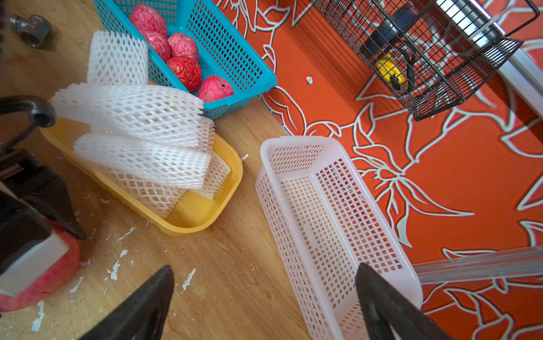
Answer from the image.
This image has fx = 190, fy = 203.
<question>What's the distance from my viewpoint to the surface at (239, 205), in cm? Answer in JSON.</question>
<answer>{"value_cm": 37.2}</answer>
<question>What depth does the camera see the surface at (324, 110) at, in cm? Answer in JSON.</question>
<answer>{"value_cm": 52.3}</answer>
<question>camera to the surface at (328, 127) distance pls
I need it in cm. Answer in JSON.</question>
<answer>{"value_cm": 53.5}</answer>
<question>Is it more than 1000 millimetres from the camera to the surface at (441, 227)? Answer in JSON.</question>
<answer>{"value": false}</answer>
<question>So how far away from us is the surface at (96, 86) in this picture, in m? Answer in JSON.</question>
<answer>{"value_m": 0.211}</answer>
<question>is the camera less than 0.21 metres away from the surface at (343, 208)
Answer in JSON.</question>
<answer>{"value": false}</answer>
